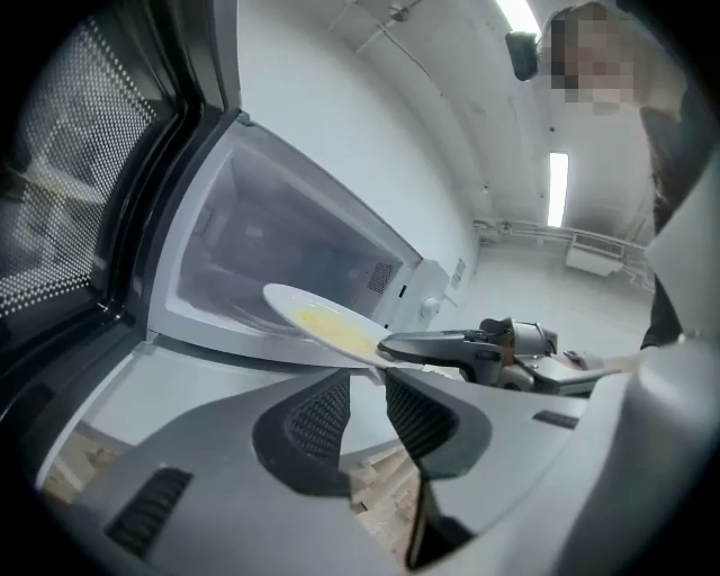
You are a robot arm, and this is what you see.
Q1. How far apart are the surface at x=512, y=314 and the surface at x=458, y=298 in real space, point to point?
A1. 1.13 metres

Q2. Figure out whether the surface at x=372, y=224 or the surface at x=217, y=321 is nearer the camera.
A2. the surface at x=217, y=321

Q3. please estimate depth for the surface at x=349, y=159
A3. 1.26 metres

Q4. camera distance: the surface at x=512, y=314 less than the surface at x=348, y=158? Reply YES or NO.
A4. NO

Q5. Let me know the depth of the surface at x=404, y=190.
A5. 1.70 metres

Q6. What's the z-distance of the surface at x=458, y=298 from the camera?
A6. 3.25 metres

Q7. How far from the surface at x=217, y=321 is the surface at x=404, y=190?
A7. 2.01 metres

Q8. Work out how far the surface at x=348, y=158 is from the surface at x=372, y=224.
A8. 1.46 metres

